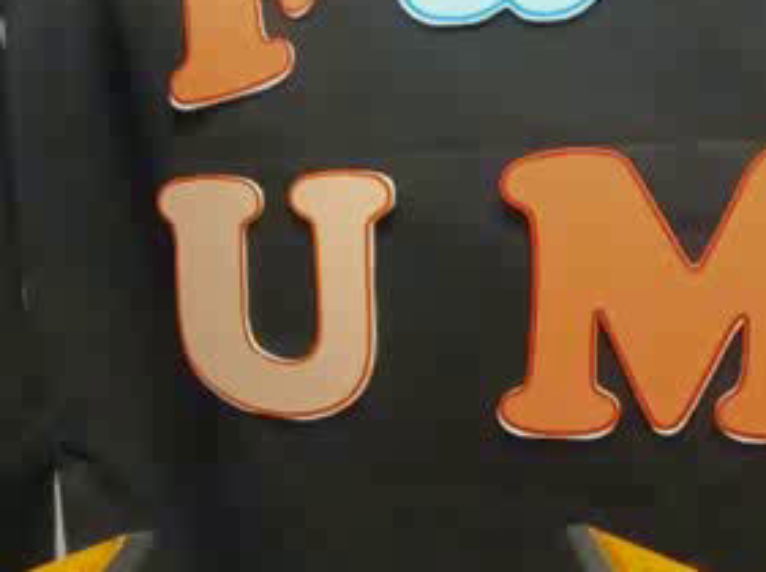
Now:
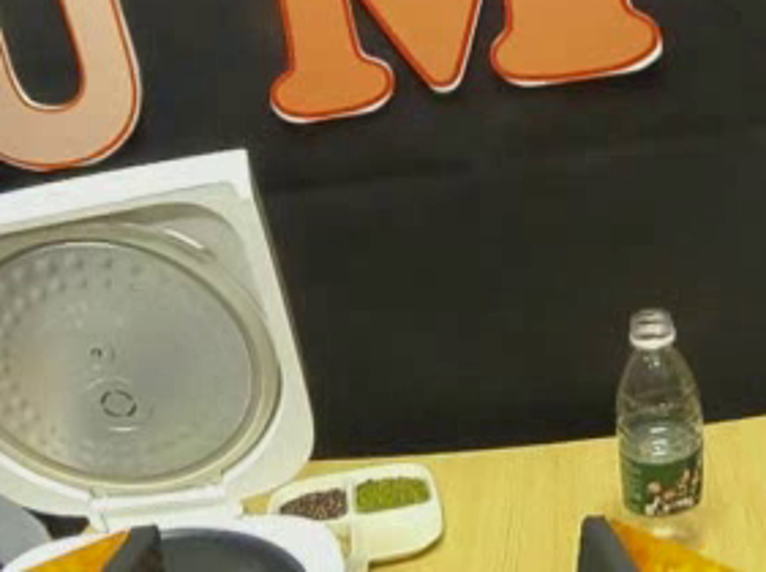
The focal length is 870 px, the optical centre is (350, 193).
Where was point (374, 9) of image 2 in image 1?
[619, 346]
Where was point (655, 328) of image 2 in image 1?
out of view
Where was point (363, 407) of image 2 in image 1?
out of view
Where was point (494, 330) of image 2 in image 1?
out of view
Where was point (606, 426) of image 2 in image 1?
out of view
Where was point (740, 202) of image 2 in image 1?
out of view
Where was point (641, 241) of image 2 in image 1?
out of view
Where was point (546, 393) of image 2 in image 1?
out of view
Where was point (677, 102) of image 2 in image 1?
out of view
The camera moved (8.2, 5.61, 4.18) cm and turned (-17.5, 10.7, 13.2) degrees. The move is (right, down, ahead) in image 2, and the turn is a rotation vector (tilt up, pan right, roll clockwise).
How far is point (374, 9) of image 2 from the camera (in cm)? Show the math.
Same point in image 1: (619, 346)
Lens distortion: too large to triangulate
Estimated depth: about 78.0 cm
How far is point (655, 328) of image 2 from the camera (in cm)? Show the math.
Same point in image 1: out of view, so can't triangulate
Estimated depth: about 55.3 cm
